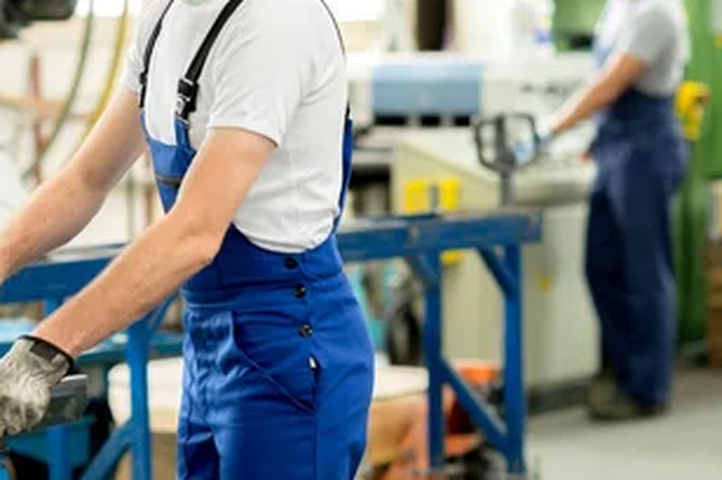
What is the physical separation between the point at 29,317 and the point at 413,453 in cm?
135

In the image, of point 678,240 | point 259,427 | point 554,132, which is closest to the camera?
point 259,427

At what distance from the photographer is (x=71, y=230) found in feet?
10.2

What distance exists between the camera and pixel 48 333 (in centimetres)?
268

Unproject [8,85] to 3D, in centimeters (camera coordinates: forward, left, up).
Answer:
(964, 159, 70)

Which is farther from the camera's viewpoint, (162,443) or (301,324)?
(162,443)

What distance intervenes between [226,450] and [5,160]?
268 centimetres

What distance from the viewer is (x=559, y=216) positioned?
7.94m

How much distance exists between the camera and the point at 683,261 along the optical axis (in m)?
9.02

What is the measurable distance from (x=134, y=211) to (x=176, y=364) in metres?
2.73

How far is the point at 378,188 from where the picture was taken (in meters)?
8.35

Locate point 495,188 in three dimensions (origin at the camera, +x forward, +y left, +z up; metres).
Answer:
(7.65, -0.48, 0.18)

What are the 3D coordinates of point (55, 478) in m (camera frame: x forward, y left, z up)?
(5.02, 0.72, -0.56)

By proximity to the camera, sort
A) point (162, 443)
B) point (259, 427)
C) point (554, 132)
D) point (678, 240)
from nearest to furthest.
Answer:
point (259, 427) → point (162, 443) → point (554, 132) → point (678, 240)

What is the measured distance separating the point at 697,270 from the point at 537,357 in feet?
4.82

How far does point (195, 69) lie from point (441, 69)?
5.15m

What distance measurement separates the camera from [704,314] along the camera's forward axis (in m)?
9.17

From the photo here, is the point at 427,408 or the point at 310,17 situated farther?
the point at 427,408

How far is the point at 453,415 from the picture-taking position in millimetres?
6644

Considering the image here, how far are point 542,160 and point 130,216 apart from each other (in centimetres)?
194

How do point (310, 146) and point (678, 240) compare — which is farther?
point (678, 240)

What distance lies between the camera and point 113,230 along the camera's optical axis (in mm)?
9458

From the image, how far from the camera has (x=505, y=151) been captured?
249 inches
